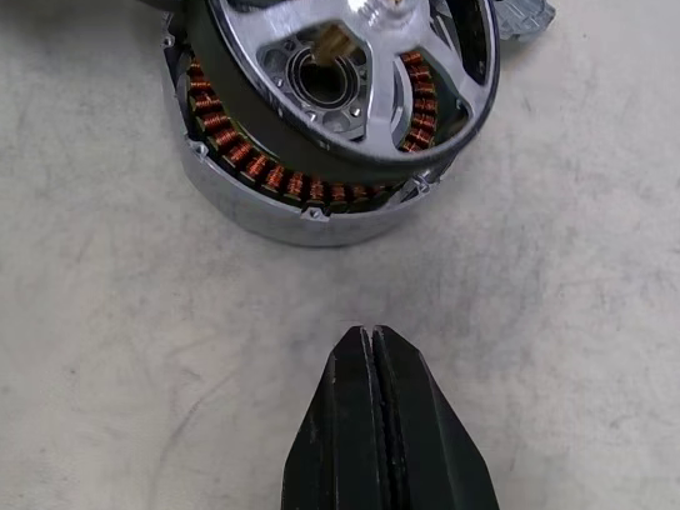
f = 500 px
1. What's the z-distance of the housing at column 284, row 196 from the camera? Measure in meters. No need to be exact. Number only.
0.12
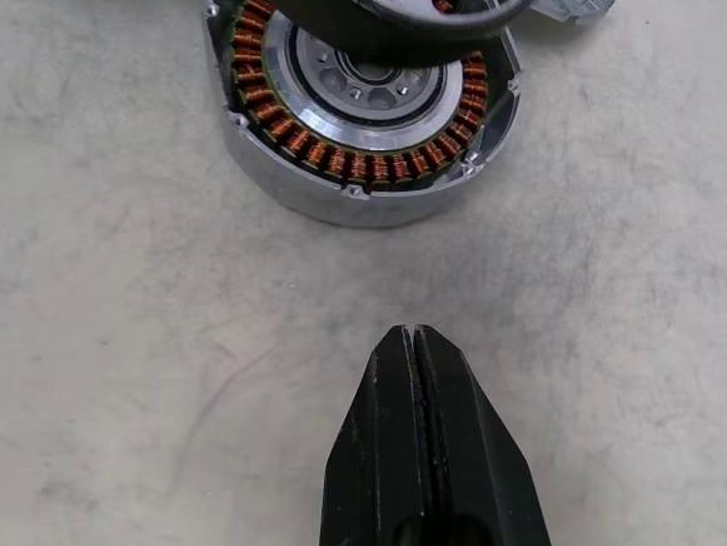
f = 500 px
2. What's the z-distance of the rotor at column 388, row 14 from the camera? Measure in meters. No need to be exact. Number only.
0.07
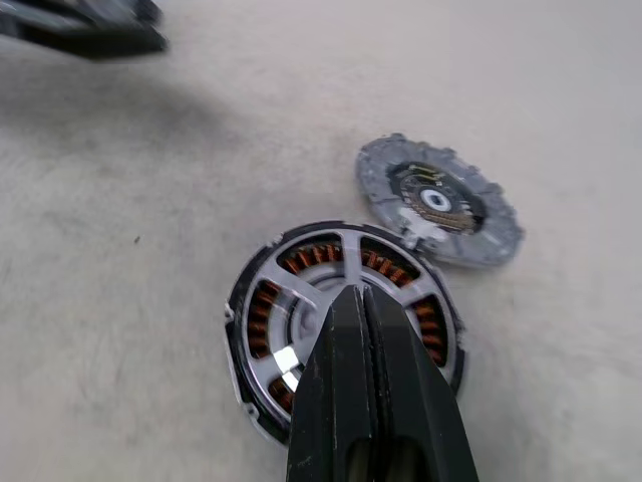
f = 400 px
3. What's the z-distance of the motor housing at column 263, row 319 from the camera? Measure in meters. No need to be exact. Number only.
0.12
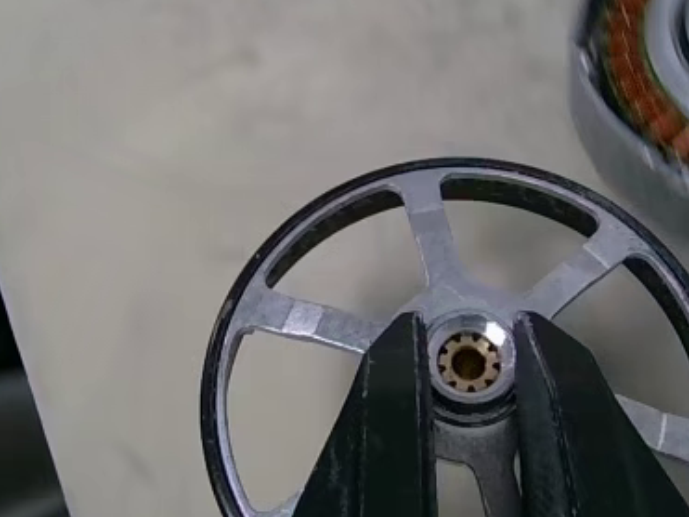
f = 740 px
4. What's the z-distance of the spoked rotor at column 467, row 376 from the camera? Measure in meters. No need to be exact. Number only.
0.09
